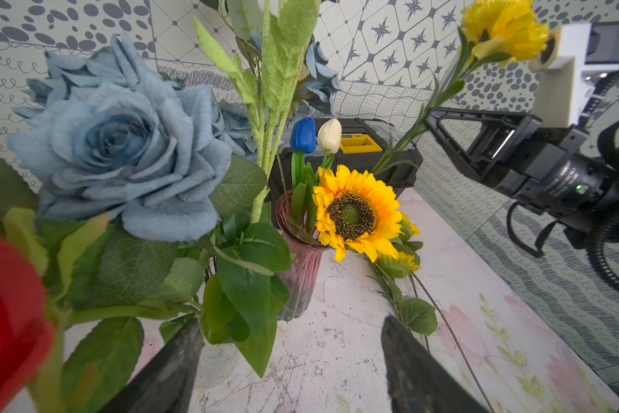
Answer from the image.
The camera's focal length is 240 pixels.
Input: L/R offset to the white tulip @ (329,132) from the tips? Reply in plain English.
Output: 0.052 metres to the right, more or less.
Input: tcp to the white tulip @ (329,132) along the approach axis, how far
Reply in plain English.
Output: It's 0.262 metres.
Input: Say whether I should move up or down, in my camera's view, to point at the white tulip @ (329,132). Reply in plain English.
Output: Needs to go up.
